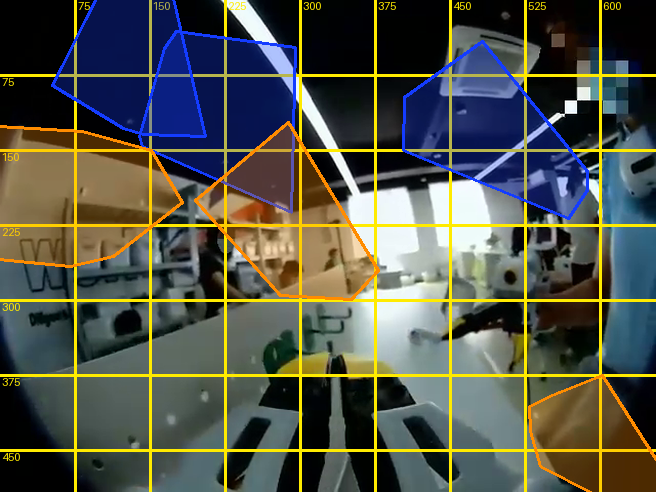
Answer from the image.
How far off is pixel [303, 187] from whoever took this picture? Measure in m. Pixel [303, 187] sits about 4.811 m away.
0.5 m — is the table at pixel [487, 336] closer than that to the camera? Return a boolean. false
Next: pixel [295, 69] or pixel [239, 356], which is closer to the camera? Going with pixel [239, 356].
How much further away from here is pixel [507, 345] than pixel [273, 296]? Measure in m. My estimate is 0.343 m.
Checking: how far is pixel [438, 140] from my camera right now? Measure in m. Roughly 3.476 m.
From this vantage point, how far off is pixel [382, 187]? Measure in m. It's about 5.326 m away.
